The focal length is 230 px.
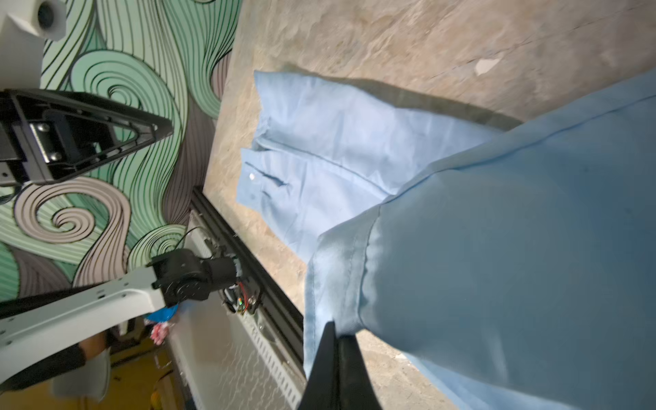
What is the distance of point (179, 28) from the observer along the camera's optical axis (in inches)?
20.24

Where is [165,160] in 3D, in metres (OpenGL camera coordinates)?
(-0.453, 0.102, -0.606)

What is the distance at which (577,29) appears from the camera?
0.191 metres

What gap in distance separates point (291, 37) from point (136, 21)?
33.3cm

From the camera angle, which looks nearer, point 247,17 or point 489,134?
point 489,134

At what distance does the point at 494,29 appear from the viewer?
22.7 cm

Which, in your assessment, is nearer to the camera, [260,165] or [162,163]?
[260,165]

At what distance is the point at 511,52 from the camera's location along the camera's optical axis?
21.9cm

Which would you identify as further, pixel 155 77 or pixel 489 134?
pixel 155 77

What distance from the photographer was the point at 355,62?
0.330 meters

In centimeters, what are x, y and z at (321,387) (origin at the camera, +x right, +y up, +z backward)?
(-0.4, -4.7, -6.2)

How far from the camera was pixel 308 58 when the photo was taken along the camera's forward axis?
39.2 centimetres

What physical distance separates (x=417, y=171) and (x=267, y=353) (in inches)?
16.82

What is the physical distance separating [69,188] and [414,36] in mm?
735

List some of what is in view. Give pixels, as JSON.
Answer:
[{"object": "shirt", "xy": [461, 231]}]

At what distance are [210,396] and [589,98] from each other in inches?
34.24

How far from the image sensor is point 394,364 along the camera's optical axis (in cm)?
28.9

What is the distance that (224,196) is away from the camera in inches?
22.38
